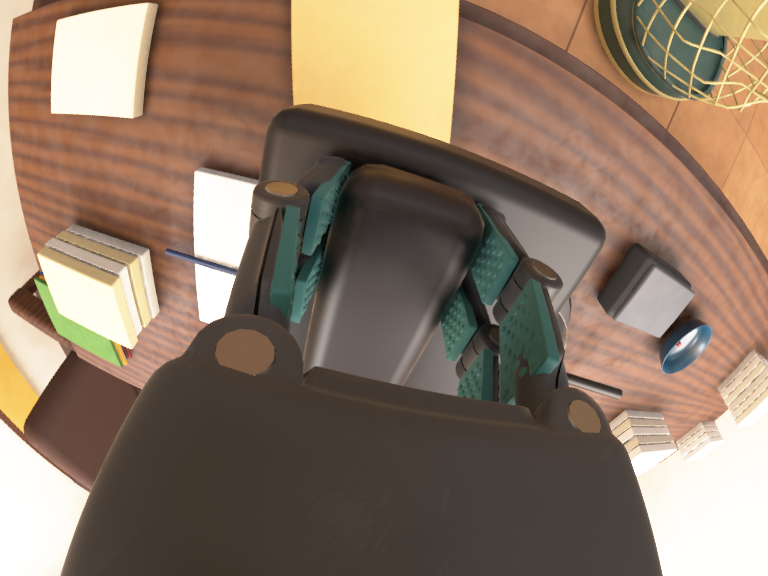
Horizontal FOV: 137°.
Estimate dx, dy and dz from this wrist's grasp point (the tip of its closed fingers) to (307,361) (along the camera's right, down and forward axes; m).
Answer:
(-0.043, 0.051, 0.023)

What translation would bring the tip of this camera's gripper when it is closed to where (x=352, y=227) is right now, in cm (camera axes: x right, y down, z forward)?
(-1.6, -0.5, -2.4)

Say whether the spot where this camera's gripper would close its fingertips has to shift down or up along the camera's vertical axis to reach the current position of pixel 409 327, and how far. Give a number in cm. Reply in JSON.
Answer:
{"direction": "down", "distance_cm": 3.1}

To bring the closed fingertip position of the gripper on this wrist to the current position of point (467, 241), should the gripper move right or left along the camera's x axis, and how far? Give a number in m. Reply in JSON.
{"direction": "right", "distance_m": 0.023}

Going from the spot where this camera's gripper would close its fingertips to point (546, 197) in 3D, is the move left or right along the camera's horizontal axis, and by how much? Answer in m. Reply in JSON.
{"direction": "right", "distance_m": 0.070}

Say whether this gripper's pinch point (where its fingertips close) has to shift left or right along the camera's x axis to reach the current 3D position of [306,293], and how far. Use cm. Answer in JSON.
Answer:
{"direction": "left", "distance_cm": 3.2}

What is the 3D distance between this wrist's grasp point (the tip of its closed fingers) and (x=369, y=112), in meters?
0.242

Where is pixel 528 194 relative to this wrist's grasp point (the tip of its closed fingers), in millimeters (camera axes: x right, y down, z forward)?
(60, -27, 2)

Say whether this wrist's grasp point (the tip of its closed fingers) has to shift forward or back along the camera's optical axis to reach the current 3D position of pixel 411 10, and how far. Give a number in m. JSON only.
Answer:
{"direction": "forward", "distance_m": 0.104}

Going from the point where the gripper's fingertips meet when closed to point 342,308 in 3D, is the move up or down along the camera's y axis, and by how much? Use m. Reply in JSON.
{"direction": "down", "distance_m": 0.023}

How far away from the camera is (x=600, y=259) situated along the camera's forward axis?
0.416m

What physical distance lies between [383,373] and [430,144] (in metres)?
0.105

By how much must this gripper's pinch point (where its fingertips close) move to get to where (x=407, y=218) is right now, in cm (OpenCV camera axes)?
(0.2, -0.7, -2.7)

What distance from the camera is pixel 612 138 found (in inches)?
12.12

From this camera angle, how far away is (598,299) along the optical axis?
448 mm

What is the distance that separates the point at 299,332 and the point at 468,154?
0.133m

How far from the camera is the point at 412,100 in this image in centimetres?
29.2

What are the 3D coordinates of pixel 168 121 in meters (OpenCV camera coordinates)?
(-0.287, -0.222, 0.321)

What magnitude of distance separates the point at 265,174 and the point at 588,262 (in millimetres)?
165

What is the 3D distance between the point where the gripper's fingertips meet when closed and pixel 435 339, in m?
0.073
